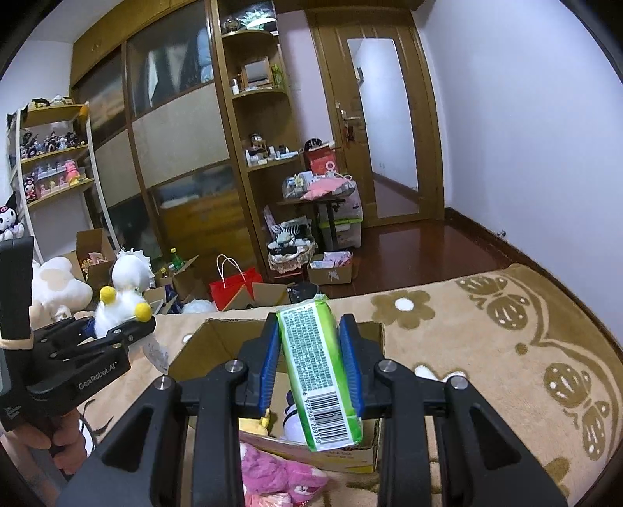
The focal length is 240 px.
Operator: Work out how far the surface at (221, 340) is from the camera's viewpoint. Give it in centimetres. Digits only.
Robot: 33.1
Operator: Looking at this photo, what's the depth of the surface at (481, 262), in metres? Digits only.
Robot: 1.260
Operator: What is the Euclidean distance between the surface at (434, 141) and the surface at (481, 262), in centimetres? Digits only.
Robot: 107.8
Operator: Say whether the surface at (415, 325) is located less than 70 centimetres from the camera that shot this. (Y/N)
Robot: Y
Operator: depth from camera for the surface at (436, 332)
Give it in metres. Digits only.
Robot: 0.332
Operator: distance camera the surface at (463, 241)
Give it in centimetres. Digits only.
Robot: 153.9
